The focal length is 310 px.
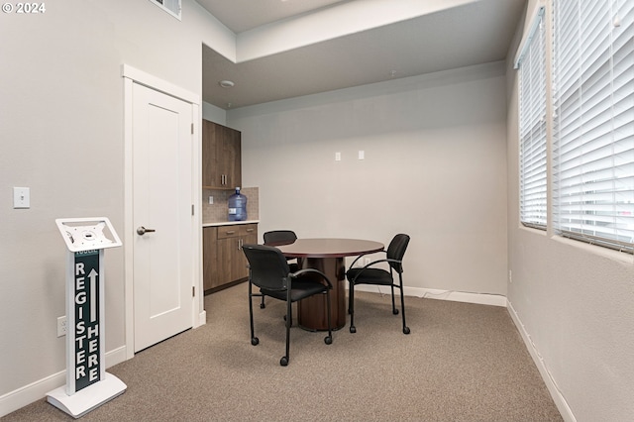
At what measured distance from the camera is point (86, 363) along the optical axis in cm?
187

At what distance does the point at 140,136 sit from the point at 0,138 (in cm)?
86

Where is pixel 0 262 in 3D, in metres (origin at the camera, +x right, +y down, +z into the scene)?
(-1.77, 0.28, 1.72)

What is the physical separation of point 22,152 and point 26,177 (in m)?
0.15

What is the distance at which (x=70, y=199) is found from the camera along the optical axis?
79.7 inches

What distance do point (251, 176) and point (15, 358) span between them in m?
3.64

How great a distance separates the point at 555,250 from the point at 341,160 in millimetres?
2978

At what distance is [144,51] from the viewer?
2.49 m

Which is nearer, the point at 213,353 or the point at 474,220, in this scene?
the point at 213,353

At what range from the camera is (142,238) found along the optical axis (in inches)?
98.5

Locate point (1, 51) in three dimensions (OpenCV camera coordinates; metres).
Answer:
(-1.77, -0.90, 1.72)

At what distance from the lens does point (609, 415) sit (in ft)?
3.93

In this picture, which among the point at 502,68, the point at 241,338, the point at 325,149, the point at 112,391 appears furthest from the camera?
the point at 325,149

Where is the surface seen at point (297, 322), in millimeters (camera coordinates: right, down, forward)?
(-192, 1107, 3059)

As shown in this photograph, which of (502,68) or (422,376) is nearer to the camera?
(422,376)

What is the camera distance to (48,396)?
6.03 feet

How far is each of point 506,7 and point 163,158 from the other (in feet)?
10.5

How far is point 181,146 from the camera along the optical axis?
9.35ft

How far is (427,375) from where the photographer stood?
208 cm

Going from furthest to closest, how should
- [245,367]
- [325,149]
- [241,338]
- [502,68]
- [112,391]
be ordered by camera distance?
[325,149] → [502,68] → [241,338] → [245,367] → [112,391]

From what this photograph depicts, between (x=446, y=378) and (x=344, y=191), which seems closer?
(x=446, y=378)

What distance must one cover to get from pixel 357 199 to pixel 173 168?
242 centimetres

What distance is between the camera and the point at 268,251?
7.20 feet
